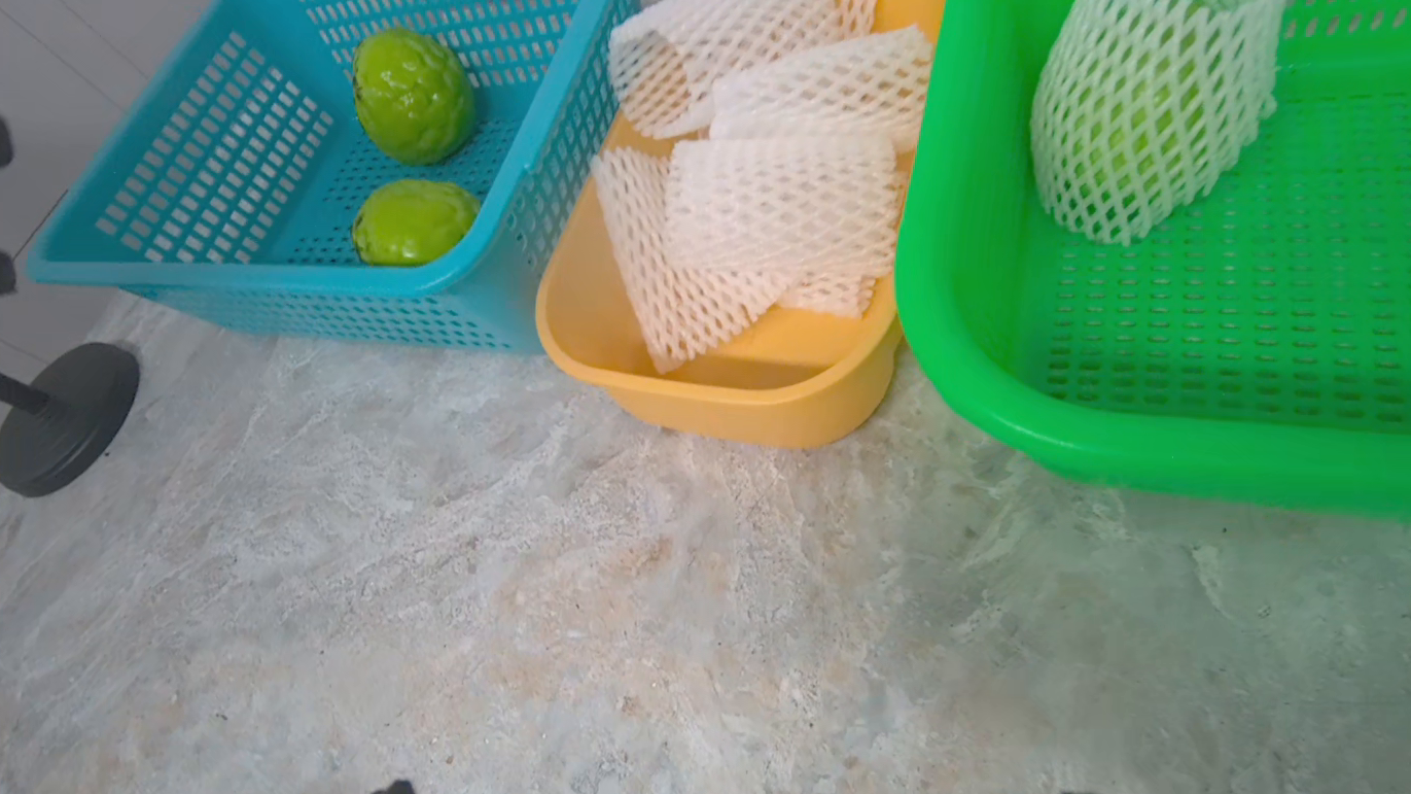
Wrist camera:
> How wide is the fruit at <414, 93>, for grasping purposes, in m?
0.071m
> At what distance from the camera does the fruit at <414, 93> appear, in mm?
445mm
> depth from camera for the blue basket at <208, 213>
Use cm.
48.2cm
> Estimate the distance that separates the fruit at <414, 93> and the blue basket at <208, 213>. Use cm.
17.5cm
